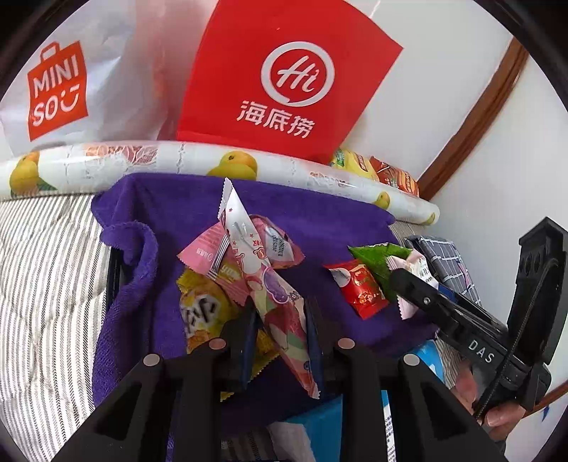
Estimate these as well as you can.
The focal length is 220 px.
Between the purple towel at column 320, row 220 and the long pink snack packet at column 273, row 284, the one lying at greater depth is the purple towel.
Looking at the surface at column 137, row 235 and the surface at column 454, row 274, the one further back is the surface at column 454, row 274.
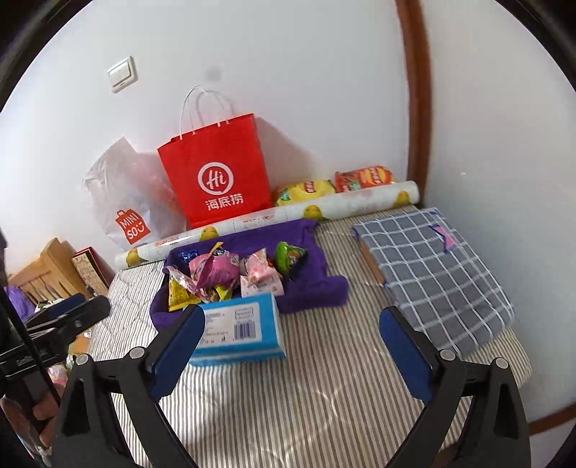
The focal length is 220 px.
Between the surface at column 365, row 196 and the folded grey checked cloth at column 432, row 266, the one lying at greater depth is the surface at column 365, row 196.
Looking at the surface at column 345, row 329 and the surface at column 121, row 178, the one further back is the surface at column 121, row 178.
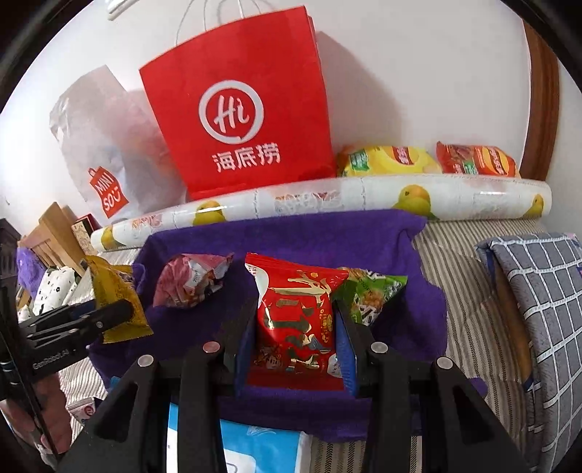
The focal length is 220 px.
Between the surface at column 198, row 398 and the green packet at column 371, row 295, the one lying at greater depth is the green packet at column 371, row 295.
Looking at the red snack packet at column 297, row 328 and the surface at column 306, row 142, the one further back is the surface at column 306, row 142.
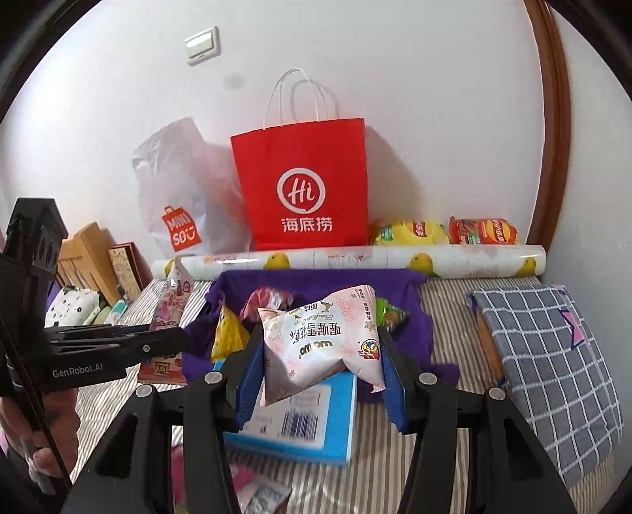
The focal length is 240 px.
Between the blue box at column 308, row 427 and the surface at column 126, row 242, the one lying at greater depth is the surface at column 126, row 242.
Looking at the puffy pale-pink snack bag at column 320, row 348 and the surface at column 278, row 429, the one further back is the surface at column 278, row 429.
